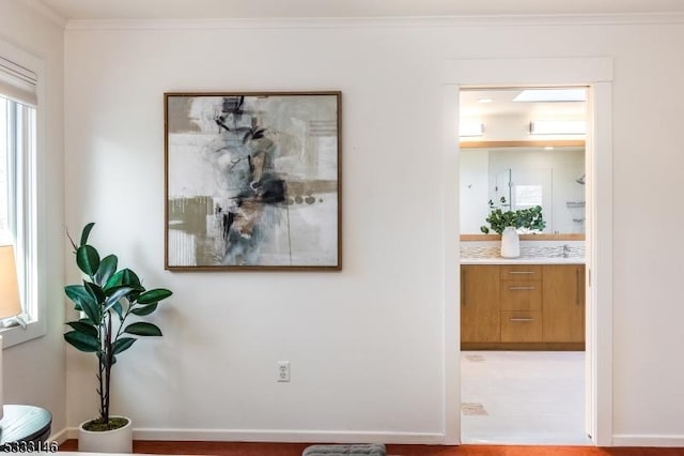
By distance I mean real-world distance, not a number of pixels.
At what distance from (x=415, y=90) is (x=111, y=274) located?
1.97m

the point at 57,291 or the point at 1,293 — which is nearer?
the point at 1,293

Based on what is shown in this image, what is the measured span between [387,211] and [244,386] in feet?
4.34

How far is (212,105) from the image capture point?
3.12 m

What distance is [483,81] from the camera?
10.1 feet

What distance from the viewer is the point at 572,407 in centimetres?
376

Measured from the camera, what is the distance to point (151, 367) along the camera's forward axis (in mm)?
3174

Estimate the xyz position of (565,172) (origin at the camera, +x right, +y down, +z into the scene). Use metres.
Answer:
(2.41, -0.59, 5.79)

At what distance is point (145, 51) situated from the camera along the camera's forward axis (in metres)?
3.15

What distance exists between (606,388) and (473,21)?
2.20 m

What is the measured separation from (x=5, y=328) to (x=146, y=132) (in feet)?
4.18

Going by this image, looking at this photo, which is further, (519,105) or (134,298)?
(519,105)

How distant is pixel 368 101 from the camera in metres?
3.11

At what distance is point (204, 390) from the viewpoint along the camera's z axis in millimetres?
3166

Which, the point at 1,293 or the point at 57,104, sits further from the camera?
the point at 57,104

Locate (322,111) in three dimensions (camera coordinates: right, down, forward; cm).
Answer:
(-11, -67, 311)

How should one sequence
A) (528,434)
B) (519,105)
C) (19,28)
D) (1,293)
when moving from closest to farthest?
(1,293) → (19,28) → (528,434) → (519,105)

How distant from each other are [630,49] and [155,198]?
2.84 metres

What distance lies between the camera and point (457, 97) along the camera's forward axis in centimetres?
307

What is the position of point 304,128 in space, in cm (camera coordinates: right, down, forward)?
(-22, -57, 311)

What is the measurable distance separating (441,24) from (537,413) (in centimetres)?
258

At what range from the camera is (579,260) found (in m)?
5.17

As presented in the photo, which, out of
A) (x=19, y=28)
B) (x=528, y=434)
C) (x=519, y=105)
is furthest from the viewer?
(x=519, y=105)
